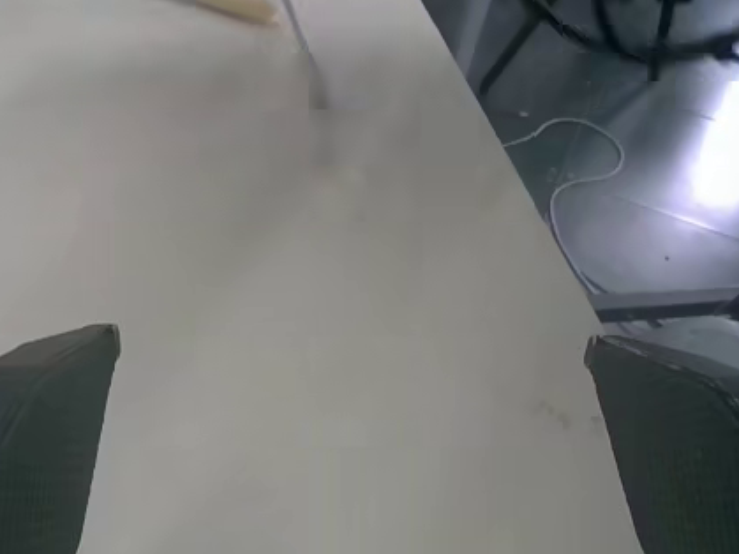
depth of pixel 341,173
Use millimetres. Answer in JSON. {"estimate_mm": 309}
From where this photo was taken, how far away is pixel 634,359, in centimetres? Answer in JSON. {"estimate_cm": 9.1}
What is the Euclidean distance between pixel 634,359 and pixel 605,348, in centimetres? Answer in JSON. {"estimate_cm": 0.9}
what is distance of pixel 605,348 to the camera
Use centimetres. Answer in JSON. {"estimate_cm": 9.9}
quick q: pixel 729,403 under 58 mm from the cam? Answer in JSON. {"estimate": false}
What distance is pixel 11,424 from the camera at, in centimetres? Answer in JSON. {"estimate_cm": 6.4}
